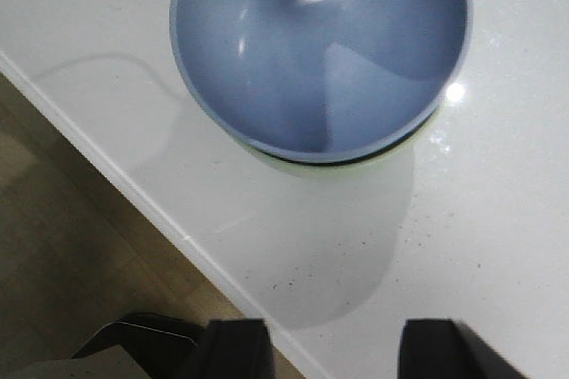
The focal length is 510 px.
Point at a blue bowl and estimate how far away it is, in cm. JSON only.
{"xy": [317, 72], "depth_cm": 31.0}
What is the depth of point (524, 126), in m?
0.32
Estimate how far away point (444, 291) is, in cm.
29.0
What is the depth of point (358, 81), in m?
0.31
